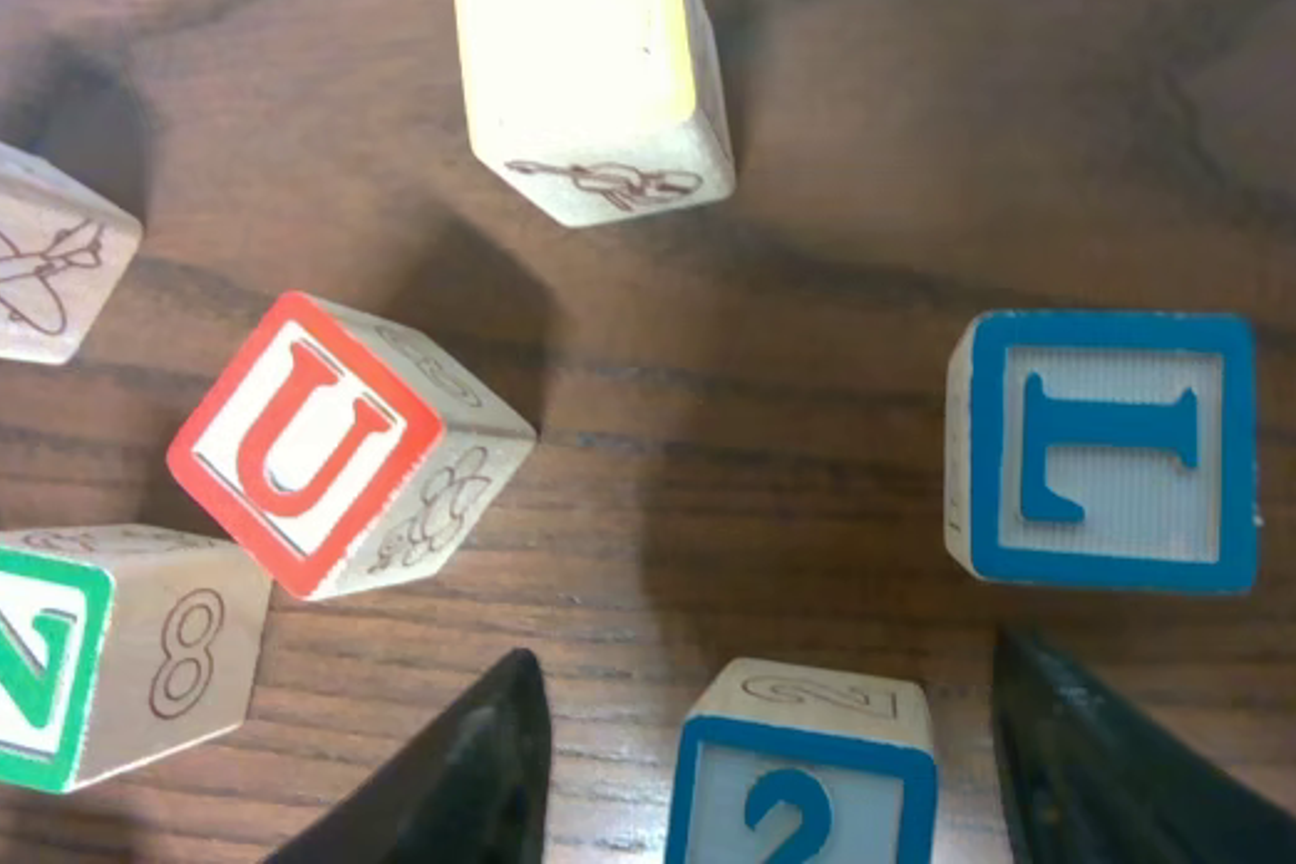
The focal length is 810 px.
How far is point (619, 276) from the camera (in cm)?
13.2
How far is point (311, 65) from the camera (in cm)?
14.5
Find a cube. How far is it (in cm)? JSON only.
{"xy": [808, 765], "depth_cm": 9.0}
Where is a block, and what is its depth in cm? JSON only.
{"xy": [1098, 487], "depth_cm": 8.8}
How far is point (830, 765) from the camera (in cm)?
9.0
